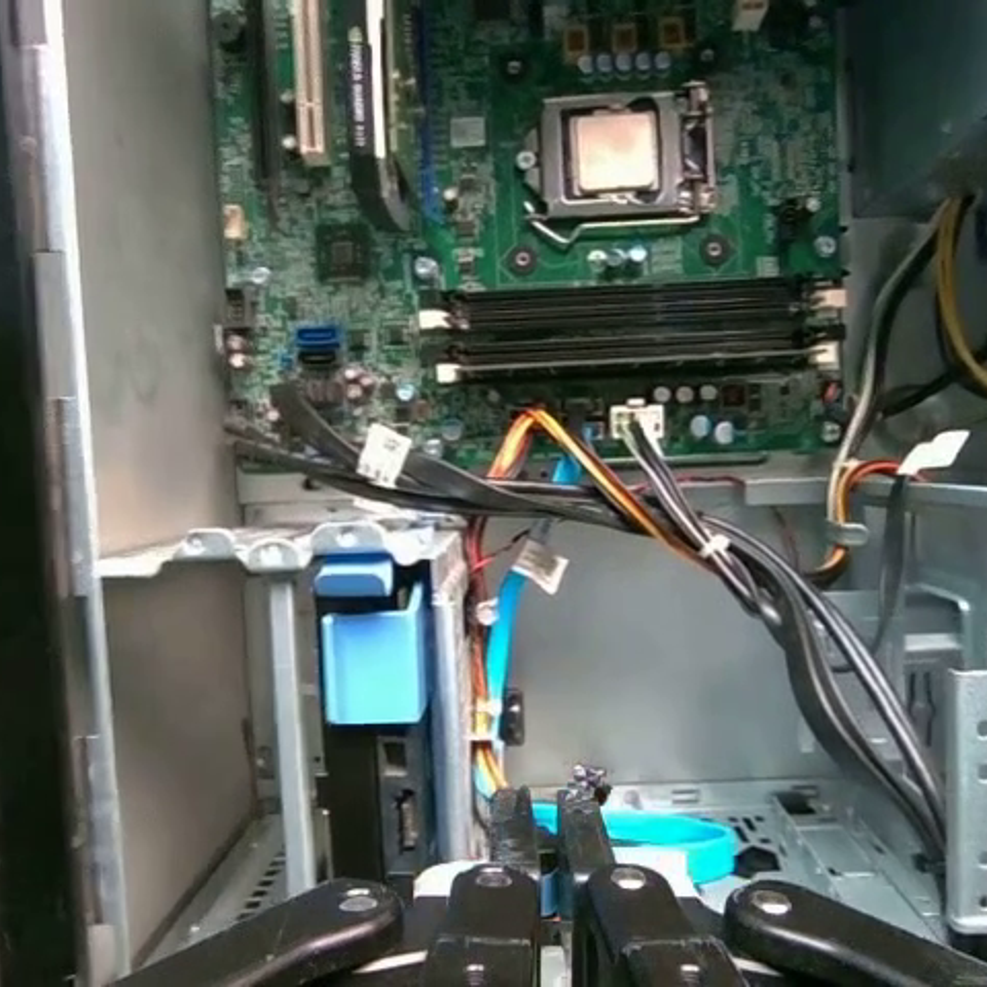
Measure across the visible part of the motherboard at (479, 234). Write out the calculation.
Real span ≈ 24.2 cm
Edges: (223, 234), (839, 234)
Span in pixels = 839 − 223 = 616 px
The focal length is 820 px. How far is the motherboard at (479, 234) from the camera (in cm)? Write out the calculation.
Distance = focal length × real span / span in pixels = 820 × 24.2 / 616 = 32.2 cm
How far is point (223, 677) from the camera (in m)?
0.316
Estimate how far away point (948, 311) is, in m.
0.291
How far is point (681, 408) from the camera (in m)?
0.320
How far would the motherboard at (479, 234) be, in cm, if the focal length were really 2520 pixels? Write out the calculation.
Distance = focal length × real span / span in pixels = 2520 × 24.2 / 616 = 99.0 cm
